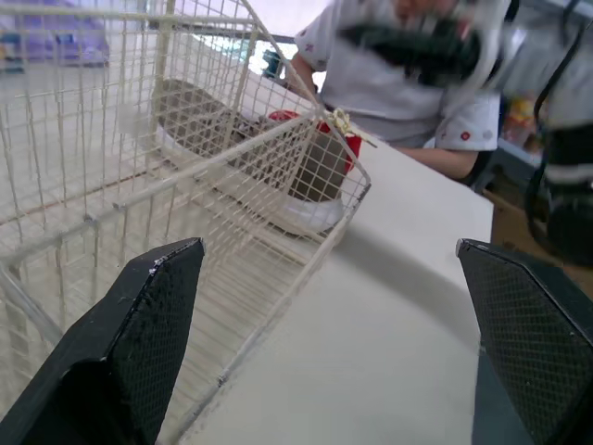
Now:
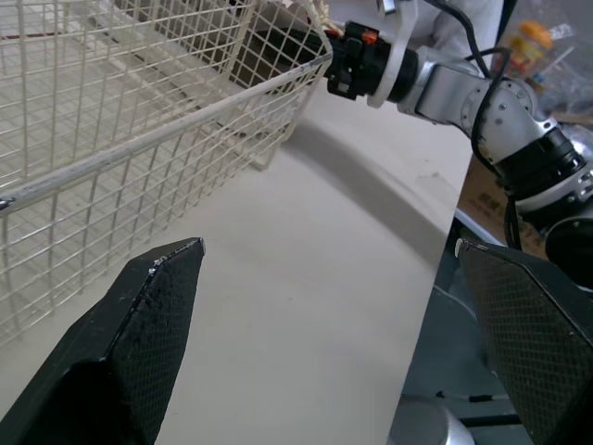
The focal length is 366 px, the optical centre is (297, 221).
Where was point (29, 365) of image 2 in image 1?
out of view
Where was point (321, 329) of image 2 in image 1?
[388, 417]
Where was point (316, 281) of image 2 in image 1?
[376, 371]
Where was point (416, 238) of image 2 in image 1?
[455, 315]
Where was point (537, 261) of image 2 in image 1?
on the gripper
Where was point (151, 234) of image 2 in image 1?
[239, 347]
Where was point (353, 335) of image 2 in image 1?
[417, 419]
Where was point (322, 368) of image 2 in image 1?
out of view
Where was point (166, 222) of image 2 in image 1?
[248, 334]
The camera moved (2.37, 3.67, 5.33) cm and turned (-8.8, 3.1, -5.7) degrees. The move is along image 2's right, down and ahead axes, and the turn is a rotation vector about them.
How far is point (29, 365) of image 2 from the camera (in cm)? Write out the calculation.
Match in image 1: out of view, so can't triangulate
Depth by eye ≈ 14.9 cm
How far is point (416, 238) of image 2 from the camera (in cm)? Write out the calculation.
Match in image 1: (455, 315)
Lens distortion: small
With the camera's turn undone = (455, 315) rotated by (8.8, -3.1, 5.7) degrees = (421, 269)
Shift in y = 269 − 238 = 31 px
Pixels from centre = 269 − 221 = 48 px
Depth = (focal length × move down − pixels from centre × move ahead) ÷ shift = (366 × 3.67 − 48 × 5.33) ÷ 31 = (1343.22 − 255.84) ÷ 31 = 1087.38 ÷ 31 = 35.1 cm
